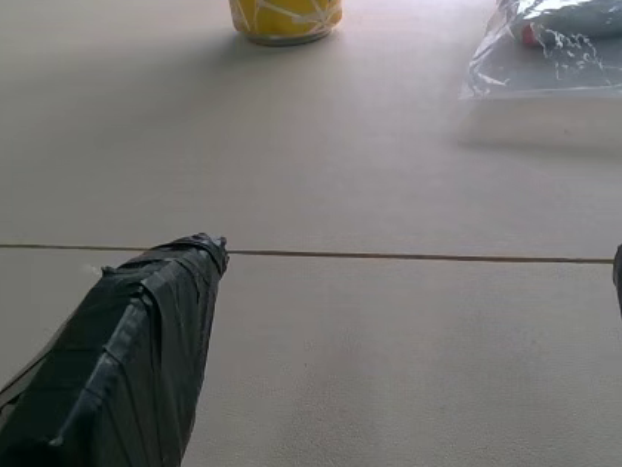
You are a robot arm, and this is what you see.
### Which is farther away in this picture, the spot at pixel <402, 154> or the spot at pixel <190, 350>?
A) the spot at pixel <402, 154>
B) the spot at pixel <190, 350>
A

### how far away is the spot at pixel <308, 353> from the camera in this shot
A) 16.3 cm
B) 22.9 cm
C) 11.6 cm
A

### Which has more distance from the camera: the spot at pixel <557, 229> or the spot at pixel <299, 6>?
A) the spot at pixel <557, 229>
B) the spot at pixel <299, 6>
B

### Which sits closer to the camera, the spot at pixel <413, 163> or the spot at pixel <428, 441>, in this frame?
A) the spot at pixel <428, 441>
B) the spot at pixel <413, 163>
A

